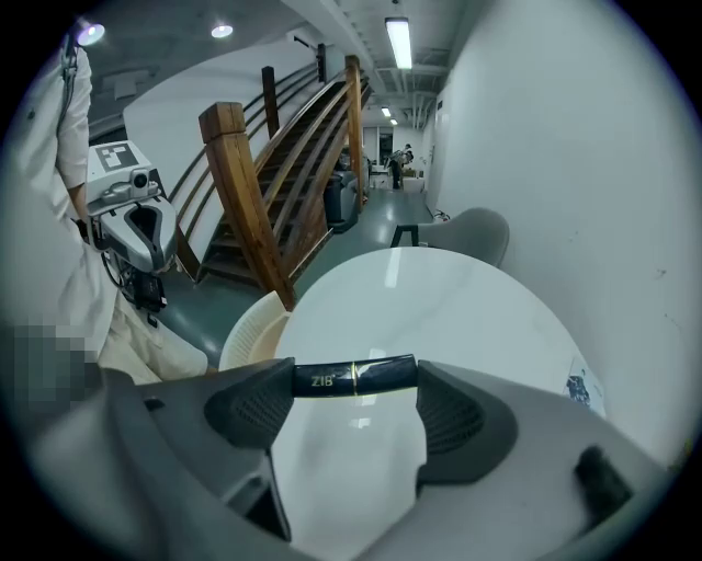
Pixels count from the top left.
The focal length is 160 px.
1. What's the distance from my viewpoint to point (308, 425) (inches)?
6.1 inches
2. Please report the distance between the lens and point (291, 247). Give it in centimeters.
134.2 centimeters
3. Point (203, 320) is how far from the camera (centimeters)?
115.1 centimeters
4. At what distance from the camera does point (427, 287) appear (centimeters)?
30.9 centimeters
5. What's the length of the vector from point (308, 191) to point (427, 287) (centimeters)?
156.2 centimeters
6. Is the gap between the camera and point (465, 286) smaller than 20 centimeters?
No
